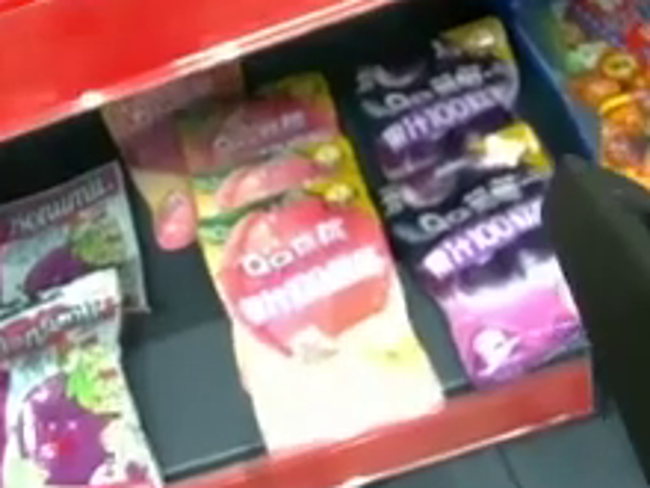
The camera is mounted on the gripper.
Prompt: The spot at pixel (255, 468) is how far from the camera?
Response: 59.8 cm

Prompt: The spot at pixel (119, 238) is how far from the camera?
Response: 66.8 cm

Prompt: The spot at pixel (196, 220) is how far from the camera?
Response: 64.9 cm

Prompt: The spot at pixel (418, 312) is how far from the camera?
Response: 63.4 cm

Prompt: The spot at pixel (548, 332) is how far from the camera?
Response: 61.8 cm

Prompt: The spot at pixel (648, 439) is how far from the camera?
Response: 11.4 cm

